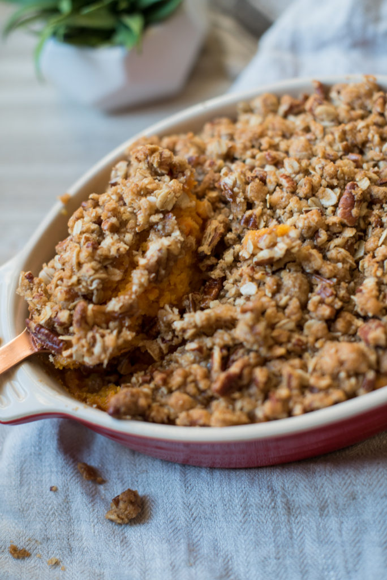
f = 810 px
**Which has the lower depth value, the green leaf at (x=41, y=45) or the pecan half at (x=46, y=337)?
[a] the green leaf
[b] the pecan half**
[b]

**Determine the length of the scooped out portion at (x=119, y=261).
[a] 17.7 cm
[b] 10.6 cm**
[b]

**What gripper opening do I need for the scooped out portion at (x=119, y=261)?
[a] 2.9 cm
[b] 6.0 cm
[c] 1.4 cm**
[b]

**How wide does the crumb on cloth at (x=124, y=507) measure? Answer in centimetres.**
1.3 cm

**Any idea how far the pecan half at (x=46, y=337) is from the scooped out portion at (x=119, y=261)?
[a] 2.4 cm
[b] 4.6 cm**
[b]

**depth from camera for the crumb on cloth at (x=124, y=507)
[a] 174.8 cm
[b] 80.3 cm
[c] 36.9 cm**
[c]

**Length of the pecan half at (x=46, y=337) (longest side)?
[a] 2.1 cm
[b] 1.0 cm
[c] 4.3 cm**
[a]

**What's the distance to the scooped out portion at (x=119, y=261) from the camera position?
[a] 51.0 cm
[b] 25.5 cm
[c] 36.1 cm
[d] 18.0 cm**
[c]

